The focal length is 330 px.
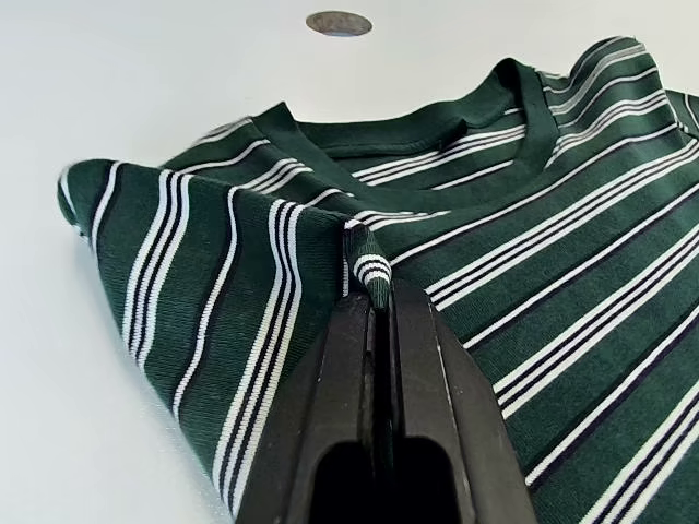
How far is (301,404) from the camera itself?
2.37 inches

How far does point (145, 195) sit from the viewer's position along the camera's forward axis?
123mm

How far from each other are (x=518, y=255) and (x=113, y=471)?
0.537ft

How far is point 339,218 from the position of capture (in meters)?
0.113

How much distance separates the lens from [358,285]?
3.80 inches

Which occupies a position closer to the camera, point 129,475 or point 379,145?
point 129,475

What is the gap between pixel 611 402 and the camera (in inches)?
4.38

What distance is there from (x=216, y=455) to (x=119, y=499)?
0.035 metres

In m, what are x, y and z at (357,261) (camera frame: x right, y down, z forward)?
(-0.001, -0.006, 0.100)

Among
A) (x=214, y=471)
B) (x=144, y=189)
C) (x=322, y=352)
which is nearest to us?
(x=322, y=352)

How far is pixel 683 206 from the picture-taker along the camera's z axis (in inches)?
6.47

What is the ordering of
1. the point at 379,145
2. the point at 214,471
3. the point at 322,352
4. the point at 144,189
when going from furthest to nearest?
1. the point at 379,145
2. the point at 144,189
3. the point at 214,471
4. the point at 322,352

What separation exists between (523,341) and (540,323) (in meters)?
0.012

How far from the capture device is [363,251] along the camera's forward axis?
103 mm

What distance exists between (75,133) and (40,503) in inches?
7.23

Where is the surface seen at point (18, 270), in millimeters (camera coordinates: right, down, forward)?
(-133, -4, 127)

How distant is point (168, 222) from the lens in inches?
4.73

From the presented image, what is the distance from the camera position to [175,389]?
0.106 meters

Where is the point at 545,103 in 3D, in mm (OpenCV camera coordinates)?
(115, -110, 205)

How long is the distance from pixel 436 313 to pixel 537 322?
70mm

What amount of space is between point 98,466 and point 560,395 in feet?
0.483

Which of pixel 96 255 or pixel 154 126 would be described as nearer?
pixel 96 255

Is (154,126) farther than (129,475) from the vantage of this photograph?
Yes
